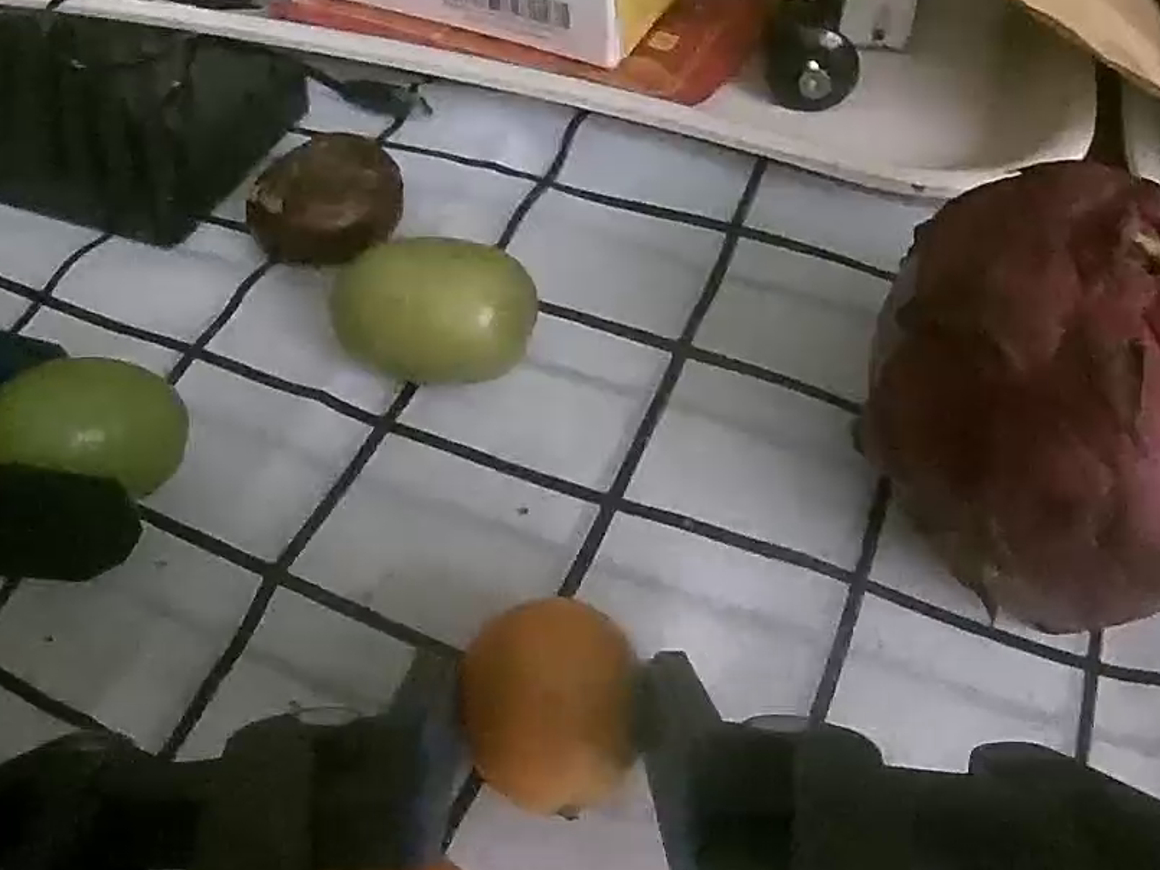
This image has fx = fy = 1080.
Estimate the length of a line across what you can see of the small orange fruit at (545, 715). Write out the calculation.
Physical size ~ 3.1 cm
Endpoints: (541, 814), (551, 598)
Size in the image = sqrt((551 - 541)**2 + (814 - 598)**2) = 216 px
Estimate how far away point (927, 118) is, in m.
0.266
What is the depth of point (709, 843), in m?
0.095
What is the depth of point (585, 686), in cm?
14.2
